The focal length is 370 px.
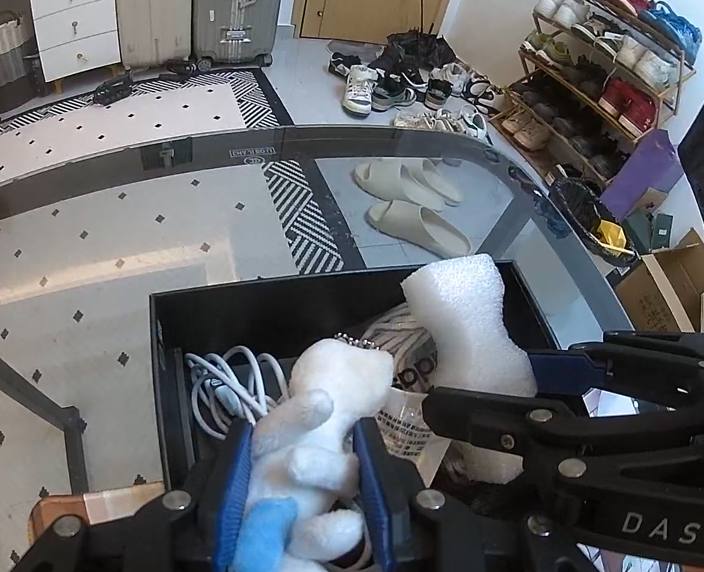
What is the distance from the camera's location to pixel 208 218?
82.2cm

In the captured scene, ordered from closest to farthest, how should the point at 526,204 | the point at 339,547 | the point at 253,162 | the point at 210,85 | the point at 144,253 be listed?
1. the point at 339,547
2. the point at 253,162
3. the point at 526,204
4. the point at 144,253
5. the point at 210,85

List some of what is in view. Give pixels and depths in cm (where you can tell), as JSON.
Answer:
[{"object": "foam block", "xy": [464, 329], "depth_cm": 13.4}, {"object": "coiled white cable", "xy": [225, 382]}, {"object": "glass table", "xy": [77, 245]}, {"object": "open black box", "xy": [271, 308], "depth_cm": 15.0}]

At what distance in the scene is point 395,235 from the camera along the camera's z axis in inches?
36.24

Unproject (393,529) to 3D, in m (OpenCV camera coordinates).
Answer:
(0.011, 0.053, 0.069)

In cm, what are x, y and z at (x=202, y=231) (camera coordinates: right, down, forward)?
(-33.5, -13.1, 79.5)

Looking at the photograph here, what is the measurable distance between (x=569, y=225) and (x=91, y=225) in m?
0.94

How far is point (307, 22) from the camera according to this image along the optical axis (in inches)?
67.08

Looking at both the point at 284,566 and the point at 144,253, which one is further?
the point at 144,253

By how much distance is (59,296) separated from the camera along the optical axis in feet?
2.00

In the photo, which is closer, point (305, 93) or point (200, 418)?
point (200, 418)

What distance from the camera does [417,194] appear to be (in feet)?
3.28

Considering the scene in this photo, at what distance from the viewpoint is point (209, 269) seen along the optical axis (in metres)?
0.74

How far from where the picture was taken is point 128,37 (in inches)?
40.93

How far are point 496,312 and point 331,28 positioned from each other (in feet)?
7.29

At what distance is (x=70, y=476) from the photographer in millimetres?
427

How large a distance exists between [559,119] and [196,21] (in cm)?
148.0

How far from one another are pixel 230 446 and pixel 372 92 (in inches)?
56.71
